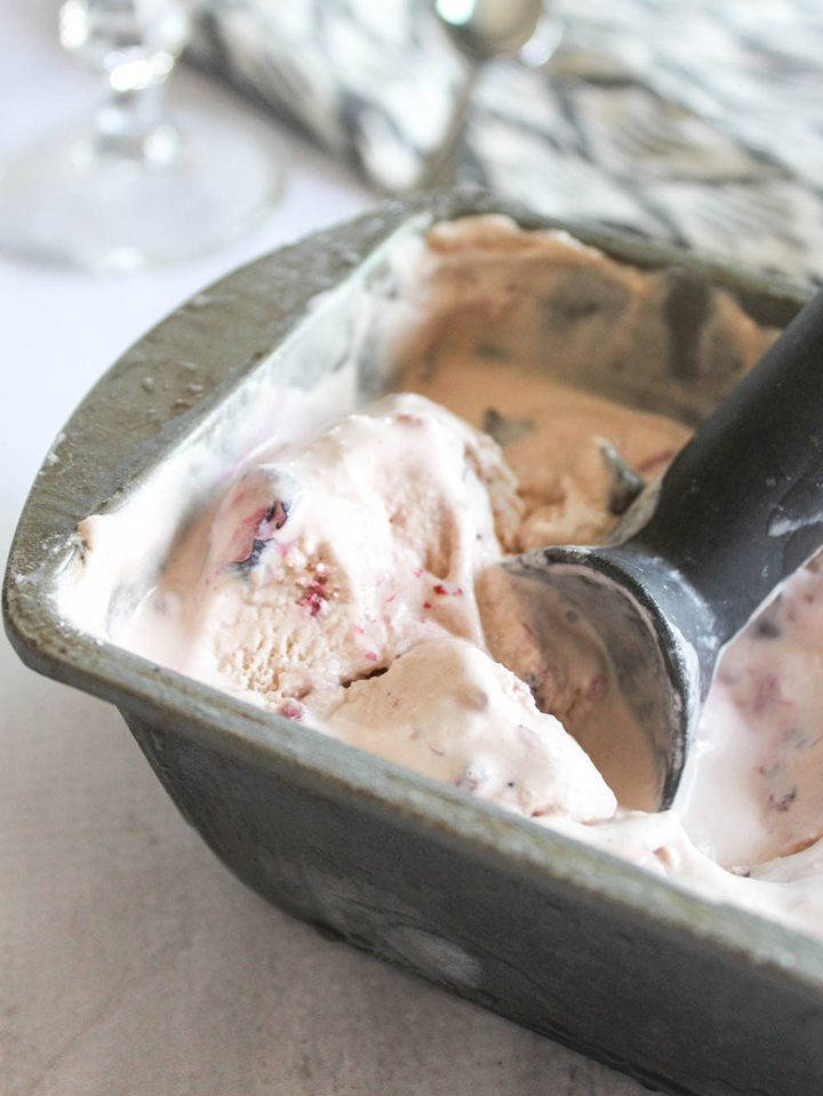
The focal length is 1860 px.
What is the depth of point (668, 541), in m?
0.324
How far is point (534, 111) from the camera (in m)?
0.467
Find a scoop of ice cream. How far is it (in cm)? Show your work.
Location: (352, 552)
Edge pixels: (199, 673), (489, 440)
Span in the image = √((489 - 199)² + (673 - 440)²) = 372 px
Physical span ≈ 6.3 cm
Depth = focal length · physical span / span in the image = 1860 · 6.3 / 372 = 31.5 cm
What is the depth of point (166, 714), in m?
0.277
